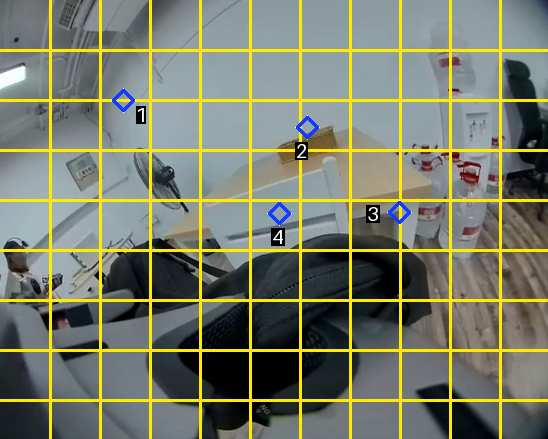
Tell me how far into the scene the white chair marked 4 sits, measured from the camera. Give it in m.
0.392
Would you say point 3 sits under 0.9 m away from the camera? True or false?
True
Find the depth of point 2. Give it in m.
1.307
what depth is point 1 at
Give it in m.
1.484
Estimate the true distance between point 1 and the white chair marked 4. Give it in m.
3.120
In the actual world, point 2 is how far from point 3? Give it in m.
1.220
